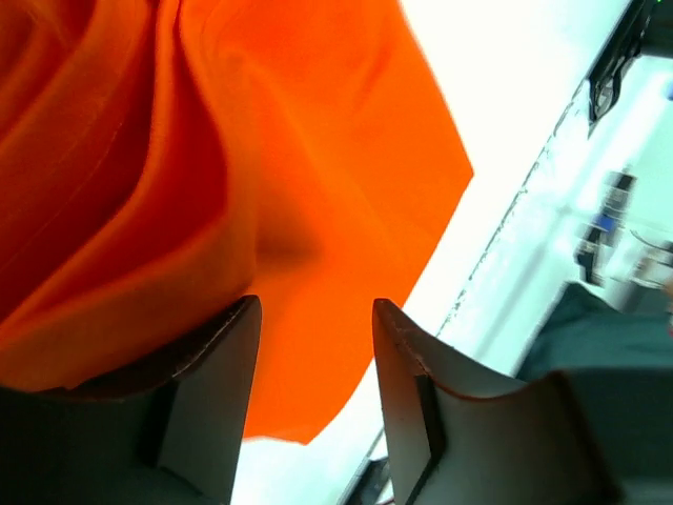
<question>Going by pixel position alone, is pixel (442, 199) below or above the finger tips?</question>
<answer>above</answer>
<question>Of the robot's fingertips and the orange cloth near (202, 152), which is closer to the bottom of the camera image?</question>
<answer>the robot's fingertips</answer>
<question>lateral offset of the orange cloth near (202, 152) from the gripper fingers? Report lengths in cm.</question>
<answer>left 2.8</answer>
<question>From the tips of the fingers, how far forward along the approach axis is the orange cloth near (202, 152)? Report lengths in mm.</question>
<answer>6</answer>
